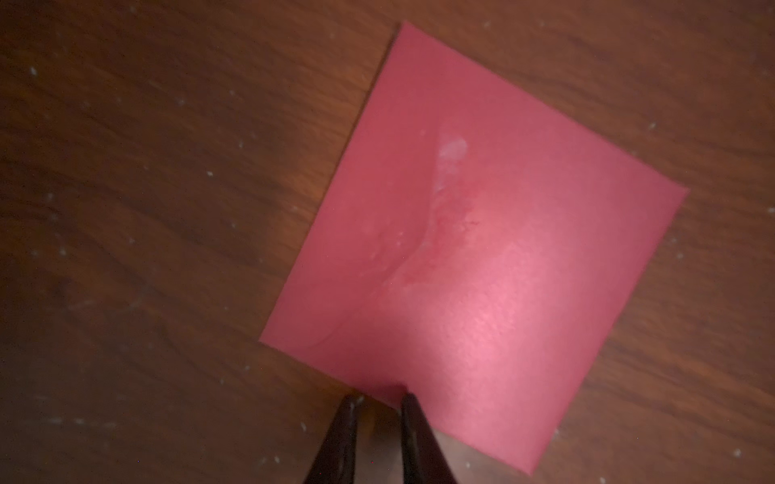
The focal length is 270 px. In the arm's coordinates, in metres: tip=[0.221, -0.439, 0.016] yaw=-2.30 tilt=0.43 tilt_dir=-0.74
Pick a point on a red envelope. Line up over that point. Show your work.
Red envelope: at (469, 251)
Where the gripper would land: (381, 398)
Gap right in the picture ≈ 0.031 m
Gap up in the picture ≈ 0.049 m
Picture right, in the arm's axes = (cos(yaw), sin(yaw)) = (cos(-2.30), sin(-2.30)) = (-0.666, -0.746)
Picture up, in the arm's axes = (-sin(yaw), cos(yaw)) = (0.746, -0.666)
Move = gap right · picture right + gap up · picture up = 0.031 · (-0.666, -0.746) + 0.049 · (0.746, -0.666) = (0.016, -0.056) m
Goal = tip + move = (0.221, -0.439) + (0.016, -0.056) = (0.237, -0.495) m
Distance to move = √(0.016² + (-0.056)²) = 0.058 m
Lined up to begin with (within 0.02 m)? 0.058 ≥ 0.02, so no
